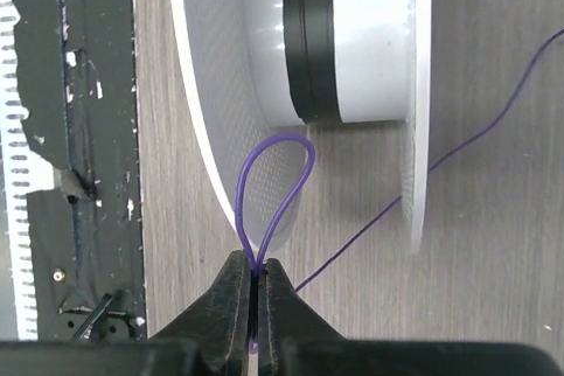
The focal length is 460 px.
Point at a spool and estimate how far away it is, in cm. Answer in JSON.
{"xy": [304, 30], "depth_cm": 17.6}
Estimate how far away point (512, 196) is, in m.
0.289
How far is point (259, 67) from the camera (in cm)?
18.5
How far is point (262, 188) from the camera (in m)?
0.193
